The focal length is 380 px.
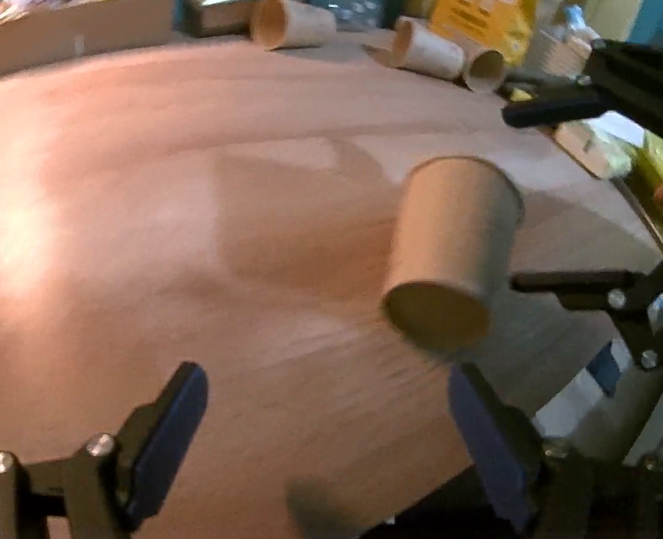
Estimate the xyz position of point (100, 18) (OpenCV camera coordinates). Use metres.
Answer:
(-0.244, -0.269, 0.286)

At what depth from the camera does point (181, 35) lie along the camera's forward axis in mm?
382

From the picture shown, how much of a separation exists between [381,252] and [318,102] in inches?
7.08

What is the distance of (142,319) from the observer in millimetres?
156

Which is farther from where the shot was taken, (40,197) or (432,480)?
(40,197)

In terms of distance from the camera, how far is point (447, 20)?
1.651 feet

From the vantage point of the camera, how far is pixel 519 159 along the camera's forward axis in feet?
1.187

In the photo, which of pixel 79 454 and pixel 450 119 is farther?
pixel 450 119

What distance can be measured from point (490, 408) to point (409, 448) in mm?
76

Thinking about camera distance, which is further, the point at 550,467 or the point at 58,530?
the point at 58,530

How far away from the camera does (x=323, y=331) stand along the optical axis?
0.585ft

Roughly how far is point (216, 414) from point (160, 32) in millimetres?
411

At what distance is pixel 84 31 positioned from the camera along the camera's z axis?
0.936ft

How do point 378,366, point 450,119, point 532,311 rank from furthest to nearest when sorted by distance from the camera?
point 450,119, point 532,311, point 378,366

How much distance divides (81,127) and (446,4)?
1.842ft

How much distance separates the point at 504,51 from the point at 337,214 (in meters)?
0.461

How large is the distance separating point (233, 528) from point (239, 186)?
0.611ft

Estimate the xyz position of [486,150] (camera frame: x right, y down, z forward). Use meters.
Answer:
(0.156, -0.120, 0.351)

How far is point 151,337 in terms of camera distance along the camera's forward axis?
152 millimetres

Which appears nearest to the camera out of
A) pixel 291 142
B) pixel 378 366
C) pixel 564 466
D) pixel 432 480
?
pixel 564 466

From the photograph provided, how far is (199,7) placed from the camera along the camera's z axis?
35.0cm

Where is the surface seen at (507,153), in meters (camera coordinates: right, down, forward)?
(0.188, -0.124, 0.363)

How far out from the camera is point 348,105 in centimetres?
33.5
